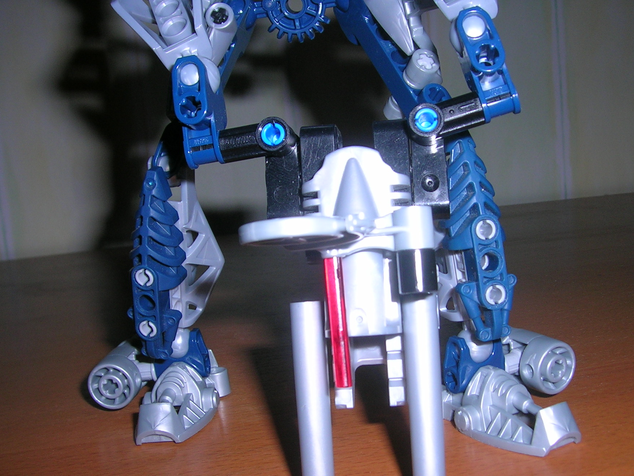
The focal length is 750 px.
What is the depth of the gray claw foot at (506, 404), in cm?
18.4
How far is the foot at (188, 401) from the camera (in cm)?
21.0
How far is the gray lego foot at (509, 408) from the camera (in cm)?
18.4
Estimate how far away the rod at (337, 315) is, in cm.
14.6
